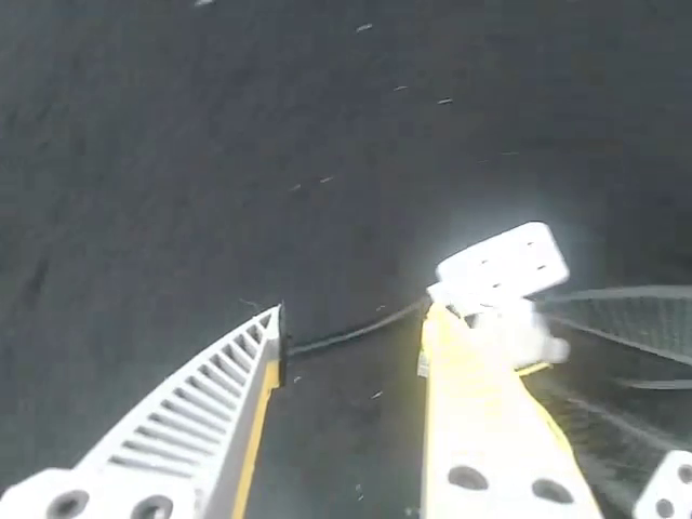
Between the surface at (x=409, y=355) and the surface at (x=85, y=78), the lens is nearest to the surface at (x=409, y=355).
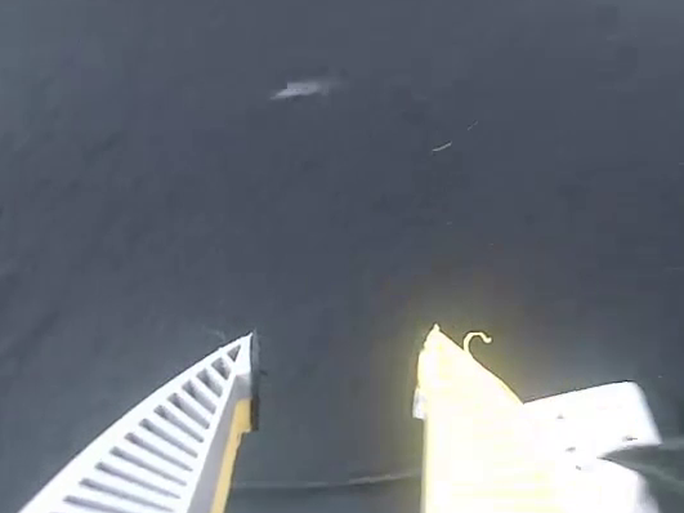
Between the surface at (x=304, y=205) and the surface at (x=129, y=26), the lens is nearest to the surface at (x=304, y=205).
